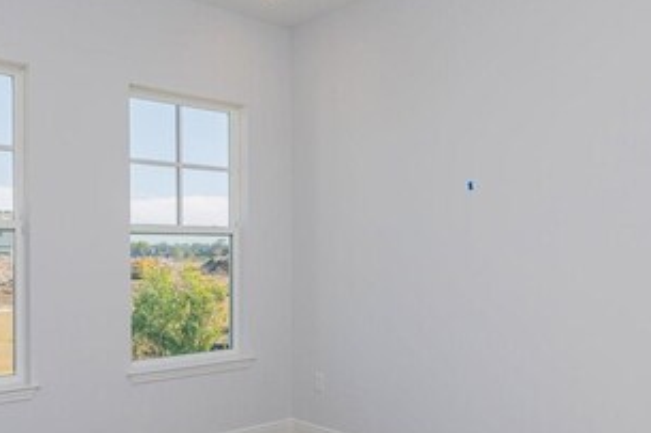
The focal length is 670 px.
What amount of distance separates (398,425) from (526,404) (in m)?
0.88

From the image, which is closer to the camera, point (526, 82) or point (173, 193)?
point (526, 82)

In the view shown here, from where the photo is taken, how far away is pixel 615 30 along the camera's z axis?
3.06 meters

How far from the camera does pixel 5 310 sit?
337 centimetres

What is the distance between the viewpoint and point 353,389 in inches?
165

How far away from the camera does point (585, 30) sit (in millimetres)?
3166

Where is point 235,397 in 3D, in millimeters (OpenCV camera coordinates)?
(-589, 1186, 4272)

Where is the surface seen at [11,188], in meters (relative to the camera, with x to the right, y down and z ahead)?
(-1.64, -0.14, 3.43)

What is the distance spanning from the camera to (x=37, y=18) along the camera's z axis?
3497 mm

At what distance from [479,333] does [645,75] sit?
145cm

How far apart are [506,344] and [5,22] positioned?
301 cm

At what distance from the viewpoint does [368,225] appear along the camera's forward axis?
4163mm

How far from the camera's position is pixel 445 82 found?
3749 millimetres

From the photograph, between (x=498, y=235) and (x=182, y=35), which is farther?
(x=182, y=35)

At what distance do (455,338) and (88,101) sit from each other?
239 cm

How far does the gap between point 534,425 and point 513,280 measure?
0.71m

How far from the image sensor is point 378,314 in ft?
13.3

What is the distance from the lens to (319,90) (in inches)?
177

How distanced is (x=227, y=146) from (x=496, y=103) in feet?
5.89

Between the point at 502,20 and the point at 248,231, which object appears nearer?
the point at 502,20

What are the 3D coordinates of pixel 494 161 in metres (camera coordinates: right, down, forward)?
(0.86, -0.28, 3.50)
